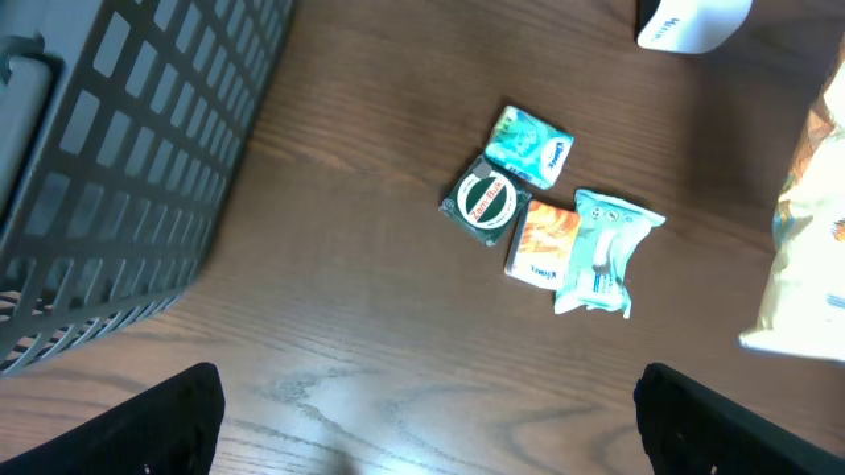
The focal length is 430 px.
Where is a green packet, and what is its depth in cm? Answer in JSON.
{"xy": [485, 202], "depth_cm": 40.2}
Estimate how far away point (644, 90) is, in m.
0.451
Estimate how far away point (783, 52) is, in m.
0.466
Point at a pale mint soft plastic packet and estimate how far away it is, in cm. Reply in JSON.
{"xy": [617, 223], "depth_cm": 40.0}
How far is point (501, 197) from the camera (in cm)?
40.3
